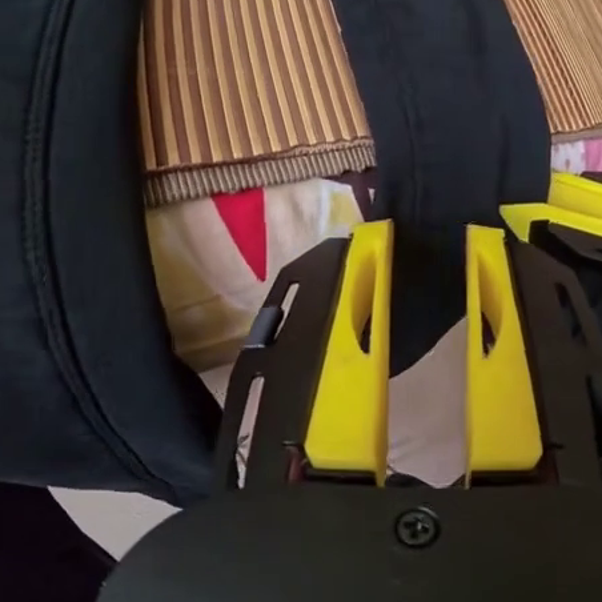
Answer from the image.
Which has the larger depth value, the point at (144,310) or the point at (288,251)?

the point at (288,251)

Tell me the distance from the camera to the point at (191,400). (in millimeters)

roughly 173 millimeters

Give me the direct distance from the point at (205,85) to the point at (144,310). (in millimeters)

roughly 106 millimeters

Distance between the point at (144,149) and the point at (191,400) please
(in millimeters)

roughly 110 millimeters

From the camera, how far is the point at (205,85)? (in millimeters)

roughly 165 millimeters

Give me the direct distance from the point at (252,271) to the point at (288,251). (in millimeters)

roughly 21 millimeters

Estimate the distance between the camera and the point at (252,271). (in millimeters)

roughly 188 millimeters

